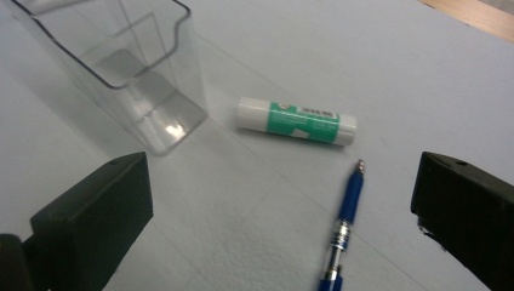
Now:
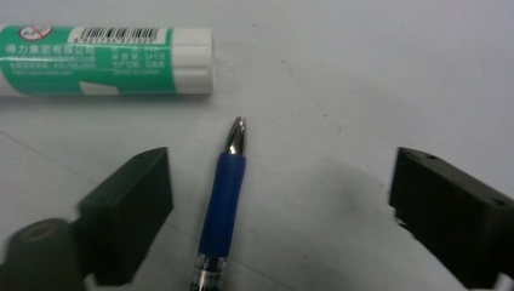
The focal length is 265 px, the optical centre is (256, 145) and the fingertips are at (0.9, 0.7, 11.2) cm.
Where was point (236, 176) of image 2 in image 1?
[358, 185]
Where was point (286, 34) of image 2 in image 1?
[383, 125]
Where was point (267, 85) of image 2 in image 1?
[373, 148]
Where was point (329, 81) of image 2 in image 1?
[406, 152]
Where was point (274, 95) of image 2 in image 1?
[377, 153]
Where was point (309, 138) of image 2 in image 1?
[395, 179]
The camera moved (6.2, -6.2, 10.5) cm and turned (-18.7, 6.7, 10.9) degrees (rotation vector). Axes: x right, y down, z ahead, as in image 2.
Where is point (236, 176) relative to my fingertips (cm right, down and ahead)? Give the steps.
Match in image 1: (358, 185)
Lens distortion: small
Without the rotation = (358, 185) rotated by (18.7, -6.7, -10.9) degrees = (322, 81)
Disparity in y = 81 − 176 = -95 px
Pixels from centre = 81 − 145 = -64 px
Depth = (focal length × move down − pixels from centre × move ahead) / disparity = (265 × (-6.2) − (-64) × 10.5) / (-95) = (-1643 − (-672)) / (-95) = -971 / (-95) = 10.2 cm
Right of the camera = (x − centre x) × depth / focal length = (236 − 256) × 10.2 / 265 = -0.8 cm
Down from the camera = (y − centre y) × depth / focal length = (176 − 145) × 10.2 / 265 = 1.2 cm
Offset = (right, down, depth) − fingertips = (-0.8, 1.2, 10.2) − (0.9, 0.7, 11.2) = (-1.7, 0.5, -1.0) cm
Would the fingertips close on that exact spot? yes
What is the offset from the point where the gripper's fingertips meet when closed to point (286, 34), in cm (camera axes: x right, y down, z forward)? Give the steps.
Match in image 1: (383, 125)
Lens distortion: small
Without the rotation = (383, 125) rotated by (18.7, -6.7, -10.9) degrees = (342, 13)
Disparity in x = 342 − 286 = 56 px
Pixels from centre = 342 − 256 = 86 px
Depth = (focal length × move right − pixels from centre × move ahead) / disparity = (265 × 6.2 − 86 × 10.5) / 56 = (1643 − 903) / 56 = 740 / 56 = 13.2 cm
Right of the camera = (x − centre x) × depth / focal length = (286 − 256) × 13.2 / 265 = 1.5 cm
Down from the camera = (y − centre y) × depth / focal length = (34 − 145) × 13.2 / 265 = -5.5 cm
Offset = (right, down, depth) − fingertips = (1.5, -5.5, 13.2) − (0.9, 0.7, 11.2) = (0.6, -6.2, 2.0) cm
Would the fingertips close on that exact spot? no
